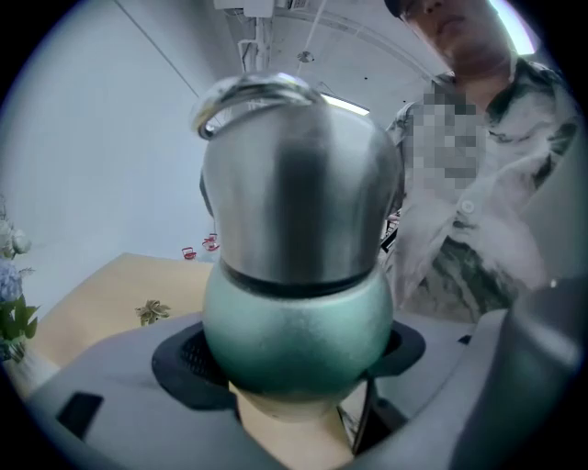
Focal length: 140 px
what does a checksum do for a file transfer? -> It lets the receiver check whether the data was corrupted along the way.
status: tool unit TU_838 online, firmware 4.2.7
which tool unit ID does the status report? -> TU_838
Is the spot at (254, 140) more distant from the camera than 3.9 inches? Write 1 for yes and 0 for no. -> 0
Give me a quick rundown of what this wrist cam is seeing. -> A container with a shiny metal top and a green lower part fills the middle of the view, right at the gripper. Behind it are a light wood-coloured surface, a pale wall and some flowers at the left edge. A person in a patterned shirt and dark cap stands on the right, with part of the image pixelated over their chest.
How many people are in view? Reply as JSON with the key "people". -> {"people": 1}
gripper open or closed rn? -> Open, around the container
